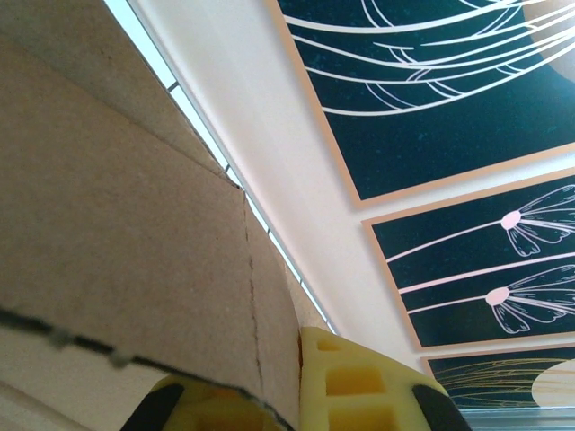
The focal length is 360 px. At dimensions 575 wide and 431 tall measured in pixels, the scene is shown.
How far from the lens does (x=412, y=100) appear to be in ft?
1.20

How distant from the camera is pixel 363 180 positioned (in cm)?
43.6

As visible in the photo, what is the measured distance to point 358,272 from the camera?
1.762 ft

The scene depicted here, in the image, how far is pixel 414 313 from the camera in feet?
1.91

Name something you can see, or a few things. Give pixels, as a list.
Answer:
- cardboard [108, 224]

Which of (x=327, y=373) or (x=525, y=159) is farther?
(x=525, y=159)

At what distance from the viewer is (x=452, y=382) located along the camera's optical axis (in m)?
0.70

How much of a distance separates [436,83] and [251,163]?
8.70 inches

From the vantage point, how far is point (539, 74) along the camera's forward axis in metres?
0.33

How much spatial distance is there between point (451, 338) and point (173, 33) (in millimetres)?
614

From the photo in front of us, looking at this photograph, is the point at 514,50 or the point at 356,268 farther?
the point at 356,268

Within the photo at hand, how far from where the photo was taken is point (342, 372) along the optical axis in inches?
2.82

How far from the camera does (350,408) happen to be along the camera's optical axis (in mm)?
59

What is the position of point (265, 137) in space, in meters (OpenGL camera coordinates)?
(-0.024, 0.093, -0.416)

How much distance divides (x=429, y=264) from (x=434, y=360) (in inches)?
10.26

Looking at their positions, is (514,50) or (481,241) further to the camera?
(481,241)

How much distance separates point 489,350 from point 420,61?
0.52 m

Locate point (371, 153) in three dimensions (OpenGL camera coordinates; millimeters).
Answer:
(99, 74, -411)
